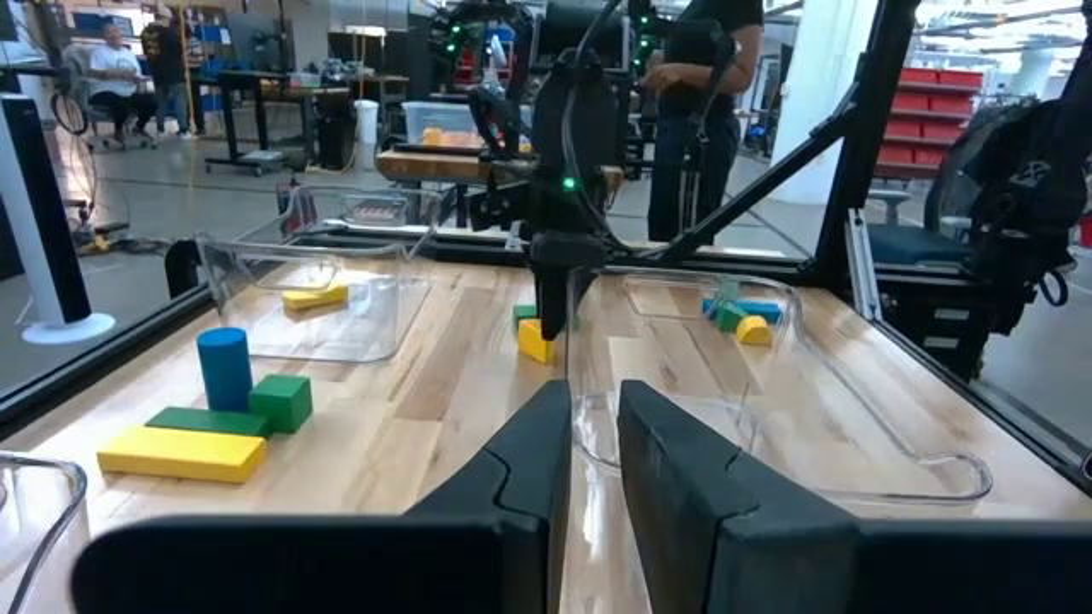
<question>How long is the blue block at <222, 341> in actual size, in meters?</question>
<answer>That's around 0.058 m.</answer>
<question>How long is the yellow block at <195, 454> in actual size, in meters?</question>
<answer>That's around 0.092 m.</answer>
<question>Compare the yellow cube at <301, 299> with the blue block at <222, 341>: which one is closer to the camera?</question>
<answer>The blue block is closer.</answer>
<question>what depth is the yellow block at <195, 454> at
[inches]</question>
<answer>13.0 in or so.</answer>
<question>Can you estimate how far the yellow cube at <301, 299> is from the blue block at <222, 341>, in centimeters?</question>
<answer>21.7 cm</answer>
